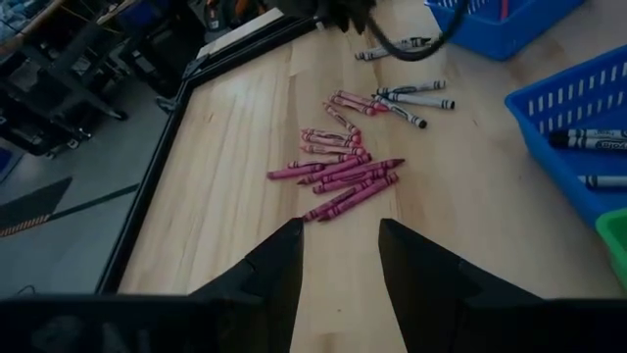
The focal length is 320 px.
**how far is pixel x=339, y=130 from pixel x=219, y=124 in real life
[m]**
About 0.246 m, straight-line.

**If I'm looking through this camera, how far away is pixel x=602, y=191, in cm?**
Somewhere near 22.8 cm.

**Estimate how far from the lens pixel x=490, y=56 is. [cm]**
Roughly 34.3 cm.

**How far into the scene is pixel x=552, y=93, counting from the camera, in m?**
That's 0.240 m.

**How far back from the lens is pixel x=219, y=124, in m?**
About 0.543 m from the camera.

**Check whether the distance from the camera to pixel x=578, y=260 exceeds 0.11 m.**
yes

